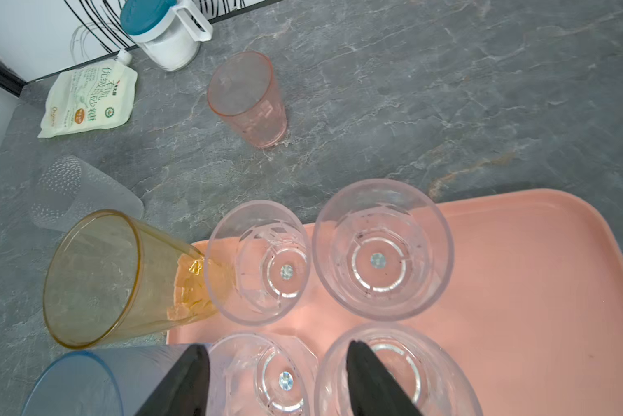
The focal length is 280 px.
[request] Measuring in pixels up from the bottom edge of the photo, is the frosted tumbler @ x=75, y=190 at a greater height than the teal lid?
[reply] No
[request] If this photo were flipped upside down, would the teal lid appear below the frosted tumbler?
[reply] Yes
